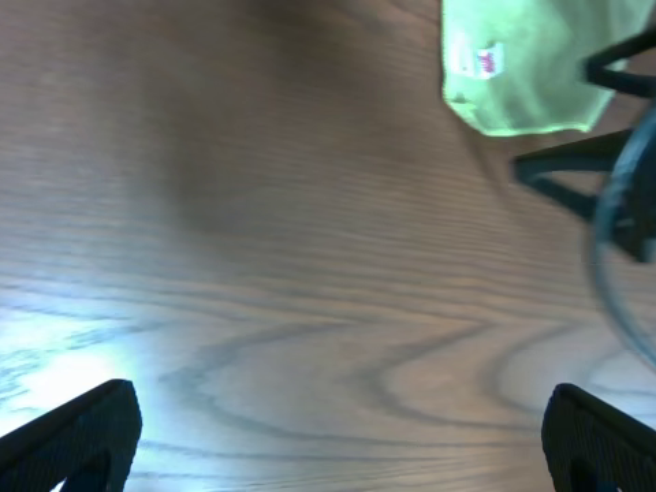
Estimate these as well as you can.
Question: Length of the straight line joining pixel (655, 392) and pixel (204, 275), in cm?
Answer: about 40.5 centimeters

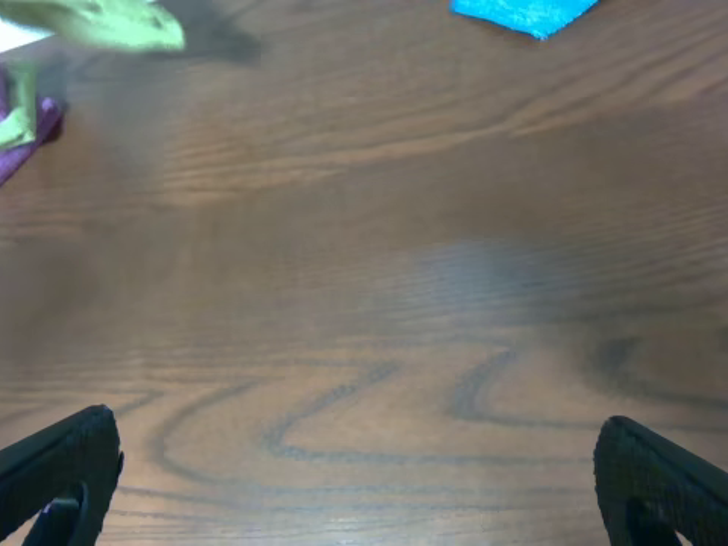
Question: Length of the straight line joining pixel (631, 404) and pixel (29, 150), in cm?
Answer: about 65.7 centimeters

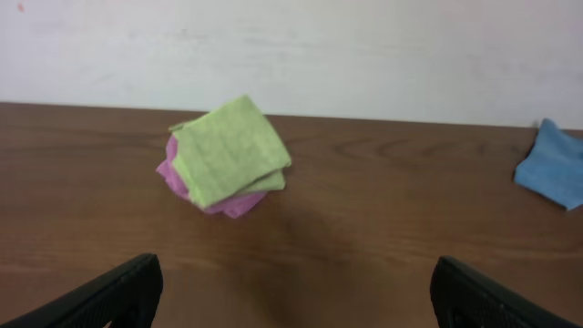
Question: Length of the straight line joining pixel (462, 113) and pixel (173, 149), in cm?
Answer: about 67.4 centimeters

